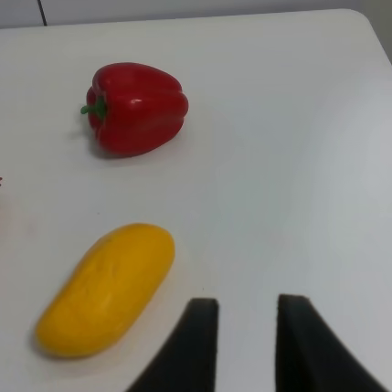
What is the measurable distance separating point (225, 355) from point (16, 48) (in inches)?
17.56

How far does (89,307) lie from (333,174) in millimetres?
258

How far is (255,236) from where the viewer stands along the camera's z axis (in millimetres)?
469

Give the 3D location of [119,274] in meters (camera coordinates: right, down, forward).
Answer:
(-0.054, 0.056, 0.394)

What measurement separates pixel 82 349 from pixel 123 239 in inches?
3.26

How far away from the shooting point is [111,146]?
20.29 inches

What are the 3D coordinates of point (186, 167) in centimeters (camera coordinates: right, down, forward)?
(-1.0, -2.7, 52.5)

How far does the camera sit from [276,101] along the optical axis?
23.05 inches

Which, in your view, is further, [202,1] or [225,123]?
[202,1]

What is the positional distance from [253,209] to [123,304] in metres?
0.16

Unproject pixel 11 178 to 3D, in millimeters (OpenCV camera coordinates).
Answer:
(-169, -16, 523)

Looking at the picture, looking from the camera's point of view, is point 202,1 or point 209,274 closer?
point 209,274

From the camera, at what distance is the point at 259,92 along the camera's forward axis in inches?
23.39

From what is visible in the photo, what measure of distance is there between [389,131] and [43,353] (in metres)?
0.38

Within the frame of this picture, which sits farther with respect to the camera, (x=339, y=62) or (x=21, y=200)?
(x=339, y=62)

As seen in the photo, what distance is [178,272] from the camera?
44.8 centimetres

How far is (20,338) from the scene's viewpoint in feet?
1.37

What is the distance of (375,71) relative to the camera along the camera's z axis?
2.010ft

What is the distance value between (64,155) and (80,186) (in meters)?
0.05

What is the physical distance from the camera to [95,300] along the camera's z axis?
1.258ft

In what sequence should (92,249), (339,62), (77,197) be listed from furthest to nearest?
(339,62), (77,197), (92,249)

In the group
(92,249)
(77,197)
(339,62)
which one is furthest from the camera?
(339,62)

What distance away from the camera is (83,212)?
1.617ft
